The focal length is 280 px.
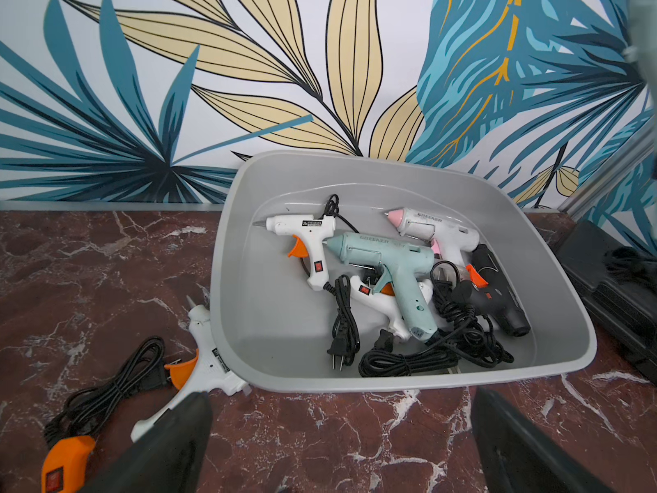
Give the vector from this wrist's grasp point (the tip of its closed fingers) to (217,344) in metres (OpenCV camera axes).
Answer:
(-0.101, 0.030, 0.151)

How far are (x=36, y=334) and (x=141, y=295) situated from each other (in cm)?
9.7

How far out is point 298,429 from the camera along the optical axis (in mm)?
298

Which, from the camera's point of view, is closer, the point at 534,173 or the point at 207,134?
the point at 207,134

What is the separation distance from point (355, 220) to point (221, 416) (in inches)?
12.84

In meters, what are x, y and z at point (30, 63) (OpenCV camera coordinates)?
(-0.319, -0.184, 0.309)

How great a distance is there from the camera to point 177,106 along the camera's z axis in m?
0.364

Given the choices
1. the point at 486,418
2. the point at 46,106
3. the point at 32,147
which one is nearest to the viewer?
the point at 486,418

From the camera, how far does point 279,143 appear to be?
0.426m

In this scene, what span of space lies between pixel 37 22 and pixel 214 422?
0.415 metres

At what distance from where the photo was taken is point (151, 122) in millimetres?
373

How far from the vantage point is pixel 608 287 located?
1.410 feet

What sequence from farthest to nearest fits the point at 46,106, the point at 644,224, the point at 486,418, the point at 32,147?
the point at 644,224
the point at 32,147
the point at 46,106
the point at 486,418

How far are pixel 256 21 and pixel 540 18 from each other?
0.376 metres

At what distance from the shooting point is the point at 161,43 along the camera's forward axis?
1.031 ft

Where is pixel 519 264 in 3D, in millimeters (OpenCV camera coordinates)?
(317, 28, 443)

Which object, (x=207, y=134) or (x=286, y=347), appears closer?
(x=286, y=347)

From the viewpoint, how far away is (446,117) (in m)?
0.444

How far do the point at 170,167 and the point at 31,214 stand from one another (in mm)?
184

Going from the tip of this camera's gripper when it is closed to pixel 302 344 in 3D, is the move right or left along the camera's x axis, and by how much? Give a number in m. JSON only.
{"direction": "left", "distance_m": 0.036}

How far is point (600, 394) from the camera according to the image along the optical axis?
38.2 cm

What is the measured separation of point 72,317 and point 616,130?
0.941m

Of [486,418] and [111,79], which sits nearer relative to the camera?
[486,418]

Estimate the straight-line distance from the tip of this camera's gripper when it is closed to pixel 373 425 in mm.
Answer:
261

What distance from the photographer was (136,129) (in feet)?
1.233

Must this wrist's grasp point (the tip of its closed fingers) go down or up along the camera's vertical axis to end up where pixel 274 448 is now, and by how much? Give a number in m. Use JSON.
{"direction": "down", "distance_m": 0.142}

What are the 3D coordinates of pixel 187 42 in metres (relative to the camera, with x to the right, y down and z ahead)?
(-0.159, -0.215, 0.317)
